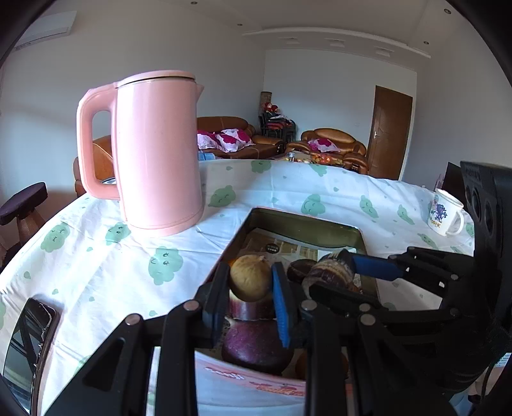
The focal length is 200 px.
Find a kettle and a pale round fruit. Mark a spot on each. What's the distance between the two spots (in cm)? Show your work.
Kettle: pixel (152, 107), depth: about 18.8 cm
Pale round fruit: pixel (251, 275), depth: about 10.3 cm
Offset in the image plane: about 20.4 cm
Depth offset = 18.8 - 10.3 = 8.5 cm
Total distance = sqrt(offset in the image plane^2 + depth offset^2) = sqrt(20.4^2 + 8.5^2) = 22.1 cm
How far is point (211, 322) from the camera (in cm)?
7.1
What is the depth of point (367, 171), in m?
2.897
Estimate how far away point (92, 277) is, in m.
0.174
